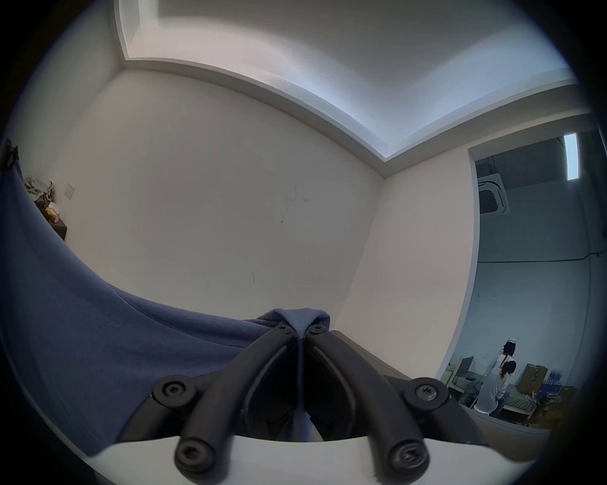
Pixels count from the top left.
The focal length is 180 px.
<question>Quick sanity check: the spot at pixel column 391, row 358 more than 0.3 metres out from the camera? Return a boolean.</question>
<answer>True</answer>
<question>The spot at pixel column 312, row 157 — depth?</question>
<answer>That's 124.9 centimetres.</answer>
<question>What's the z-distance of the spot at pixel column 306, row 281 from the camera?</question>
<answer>The spot at pixel column 306, row 281 sits about 118.0 centimetres away.</answer>
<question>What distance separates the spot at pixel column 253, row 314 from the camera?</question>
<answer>Somewhere near 104.8 centimetres.</answer>
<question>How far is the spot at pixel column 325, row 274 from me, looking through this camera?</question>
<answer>Approximately 123.0 centimetres.</answer>
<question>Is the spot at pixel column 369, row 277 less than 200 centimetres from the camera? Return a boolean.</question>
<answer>True</answer>
